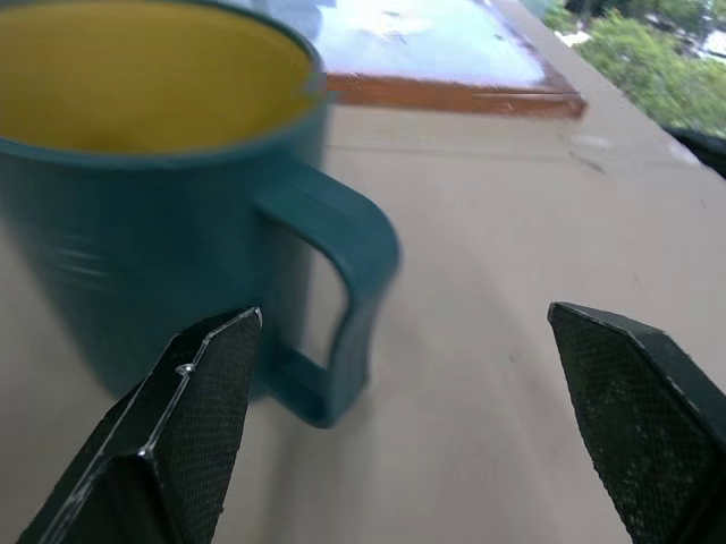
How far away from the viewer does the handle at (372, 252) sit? Roughly 3.5 inches.
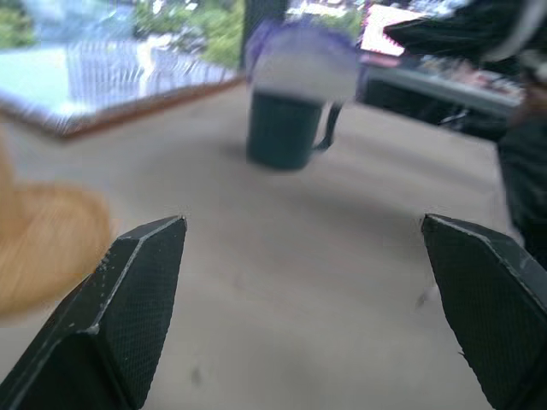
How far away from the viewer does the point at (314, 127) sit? Roughly 13.7 inches.
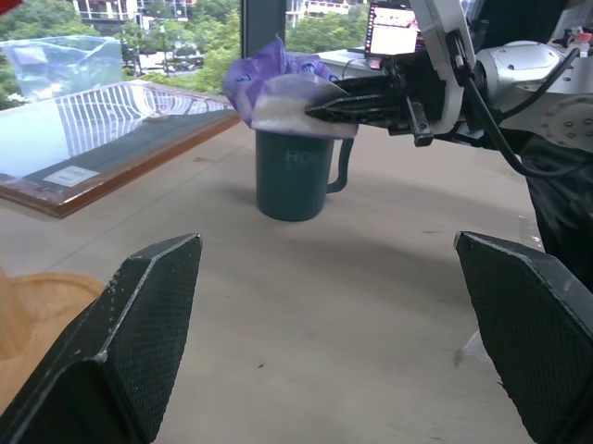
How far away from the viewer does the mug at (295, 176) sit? Roughly 13.2 inches.
